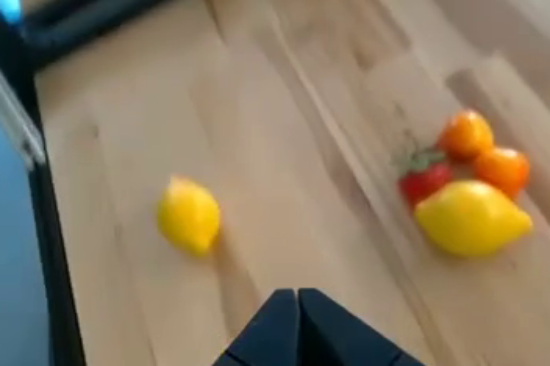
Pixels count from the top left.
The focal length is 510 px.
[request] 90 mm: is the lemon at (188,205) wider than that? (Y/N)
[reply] N.
